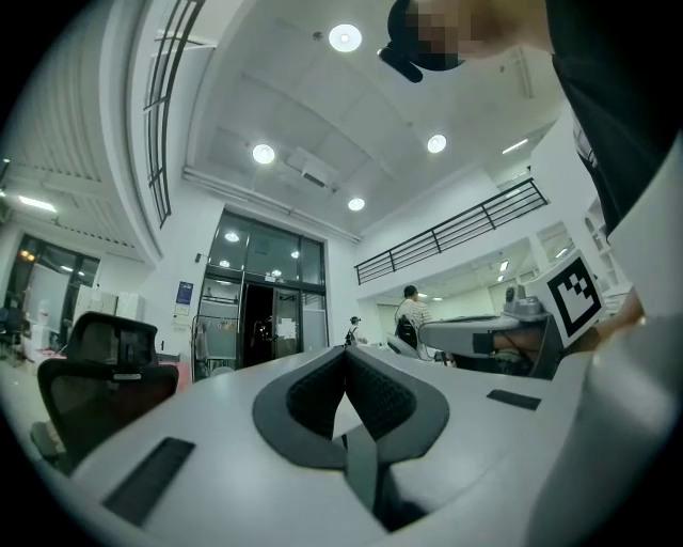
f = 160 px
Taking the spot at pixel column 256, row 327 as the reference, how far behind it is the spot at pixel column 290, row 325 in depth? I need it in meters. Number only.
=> 0.62
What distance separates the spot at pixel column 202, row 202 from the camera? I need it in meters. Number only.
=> 3.32
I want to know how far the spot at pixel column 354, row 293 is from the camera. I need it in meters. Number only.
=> 6.13
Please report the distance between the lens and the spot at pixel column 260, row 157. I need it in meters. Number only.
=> 3.22
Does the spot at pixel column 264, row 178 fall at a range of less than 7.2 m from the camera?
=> Yes
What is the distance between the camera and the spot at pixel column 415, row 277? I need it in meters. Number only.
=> 4.60
